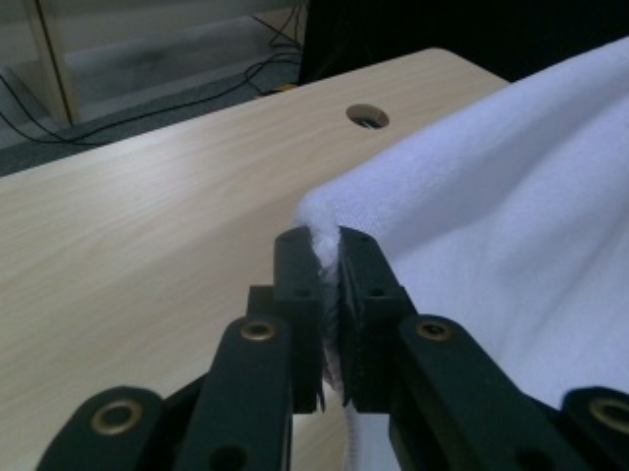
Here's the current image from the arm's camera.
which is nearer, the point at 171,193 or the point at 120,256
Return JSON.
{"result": "point at 120,256"}
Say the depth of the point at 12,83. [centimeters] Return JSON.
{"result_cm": 140.0}
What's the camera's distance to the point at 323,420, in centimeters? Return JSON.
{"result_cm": 25.0}
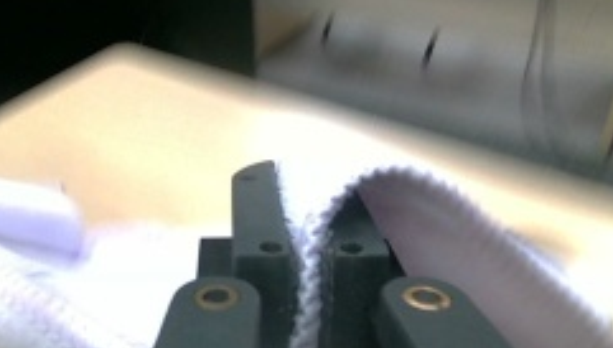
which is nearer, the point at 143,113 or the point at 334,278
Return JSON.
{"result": "point at 334,278"}
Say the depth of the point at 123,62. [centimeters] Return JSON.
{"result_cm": 76.3}
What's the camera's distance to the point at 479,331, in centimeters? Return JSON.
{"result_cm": 6.6}
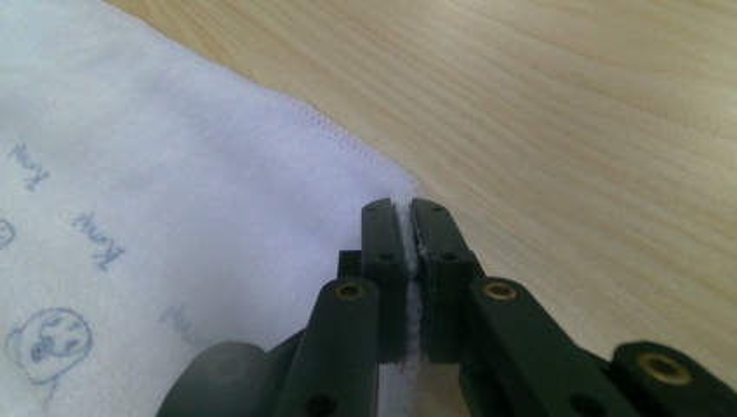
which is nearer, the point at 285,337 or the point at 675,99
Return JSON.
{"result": "point at 285,337"}
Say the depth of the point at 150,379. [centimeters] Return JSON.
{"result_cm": 9.4}
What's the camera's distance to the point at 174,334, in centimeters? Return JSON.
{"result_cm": 9.7}
